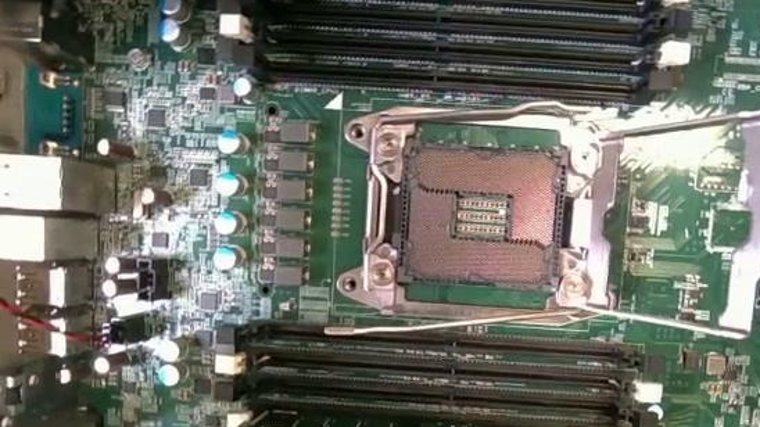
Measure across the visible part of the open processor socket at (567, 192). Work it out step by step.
Actual size: about 7.4 cm
Edges: (561, 314), (572, 106)
Size in pixels = sqrt((572 - 561)^2 + (314 - 106)^2) = 208 px
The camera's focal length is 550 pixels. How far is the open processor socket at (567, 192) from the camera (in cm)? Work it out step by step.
Depth = focal length * actual size / size in pixels = 550 * 7.4 / 208 = 19.6 cm
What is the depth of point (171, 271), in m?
0.20
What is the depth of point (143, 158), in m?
0.20
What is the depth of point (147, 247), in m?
0.20
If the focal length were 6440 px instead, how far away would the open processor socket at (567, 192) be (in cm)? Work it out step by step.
Depth = focal length * actual size / size in pixels = 6440 * 7.4 / 208 = 229.1 cm
